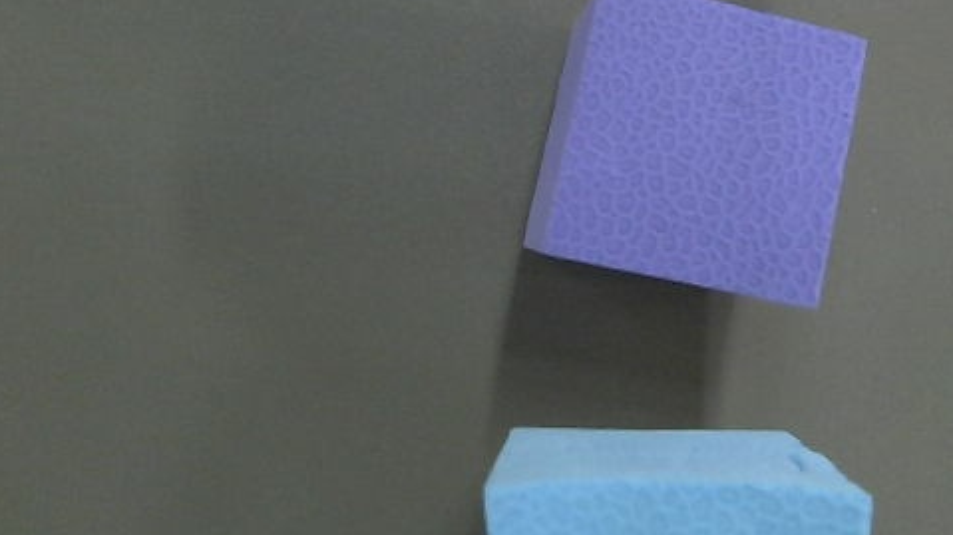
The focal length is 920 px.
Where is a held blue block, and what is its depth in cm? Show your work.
Pixel: (677, 528)
Edges: (484, 529), (872, 529)
Span in pixels = 872 - 484 = 388 px
Actual span ≈ 6.3 cm
Distance from the camera = focal length · actual span / span in pixels = 920 · 6.3 / 388 = 14.9 cm
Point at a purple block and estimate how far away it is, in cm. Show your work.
Pixel: (703, 164)
Edges: (670, 279), (727, 3)
Span in pixels = √((727 - 670)² + (279 - 3)²) = 282 px
Actual span ≈ 6.1 cm
Distance from the camera = focal length · actual span / span in pixels = 920 · 6.1 / 282 = 19.9 cm
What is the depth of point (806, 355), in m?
0.258
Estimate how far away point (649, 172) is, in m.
0.193
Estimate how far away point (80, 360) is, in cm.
23.0
